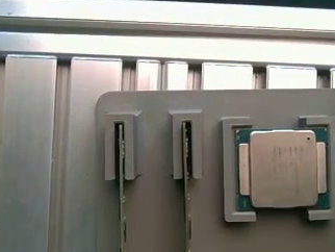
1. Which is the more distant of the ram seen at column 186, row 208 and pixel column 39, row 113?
pixel column 39, row 113
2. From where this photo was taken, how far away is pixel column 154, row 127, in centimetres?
~24.3 centimetres
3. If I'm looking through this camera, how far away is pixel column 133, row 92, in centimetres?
~24.5 centimetres
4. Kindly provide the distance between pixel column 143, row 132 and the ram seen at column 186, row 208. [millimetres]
~53 millimetres
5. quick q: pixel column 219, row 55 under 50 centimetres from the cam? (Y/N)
Y
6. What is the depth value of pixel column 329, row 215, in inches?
~9.0 inches
